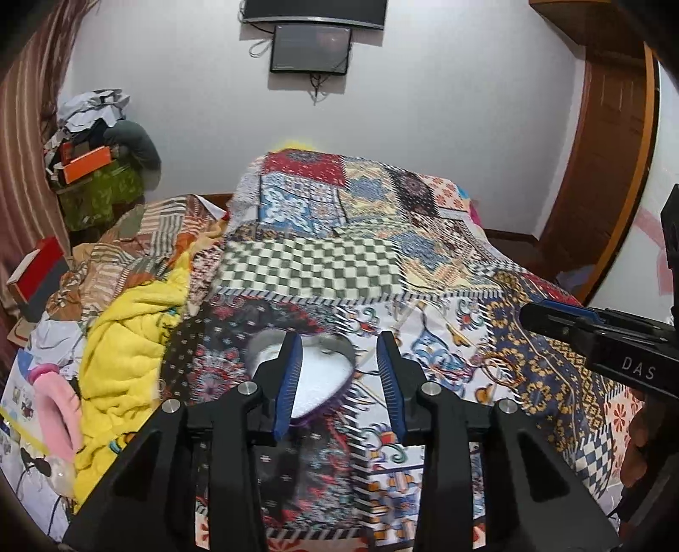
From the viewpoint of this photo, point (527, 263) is 1716 millimetres away.
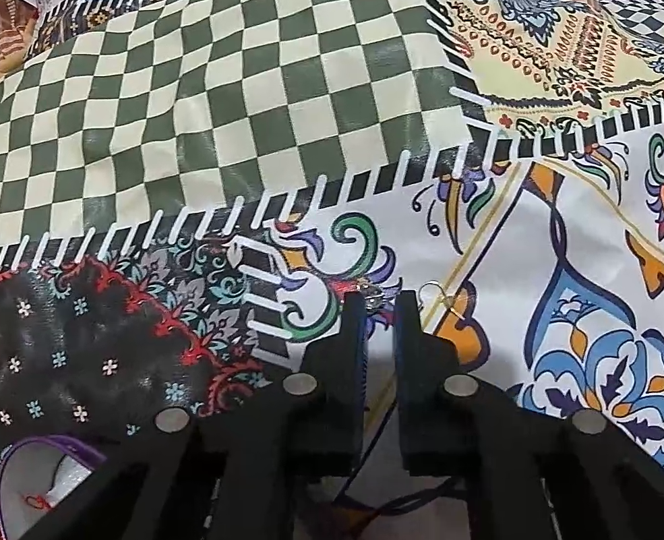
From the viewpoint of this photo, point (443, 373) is 90 millimetres away.
